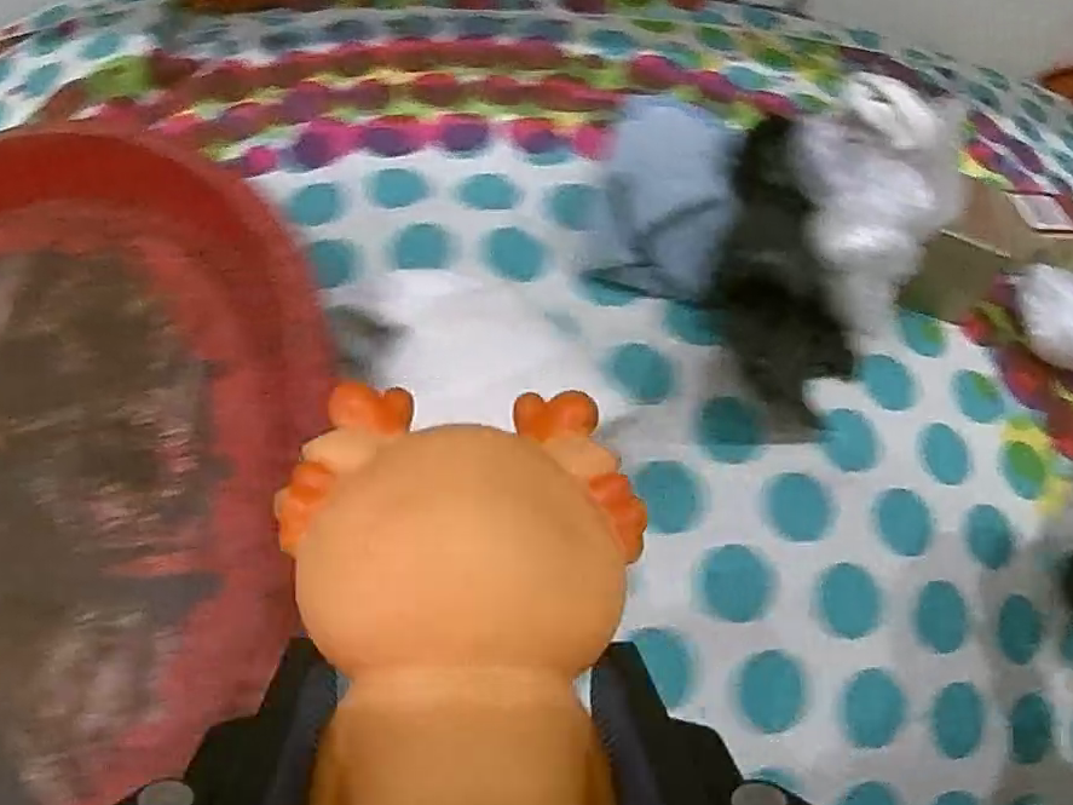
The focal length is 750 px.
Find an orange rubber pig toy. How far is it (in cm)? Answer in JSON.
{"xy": [462, 559], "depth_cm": 10.0}
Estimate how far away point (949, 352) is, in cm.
24.4
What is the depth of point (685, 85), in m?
0.313
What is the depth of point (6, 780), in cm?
17.7
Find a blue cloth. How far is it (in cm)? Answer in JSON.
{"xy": [664, 210], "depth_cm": 22.9}
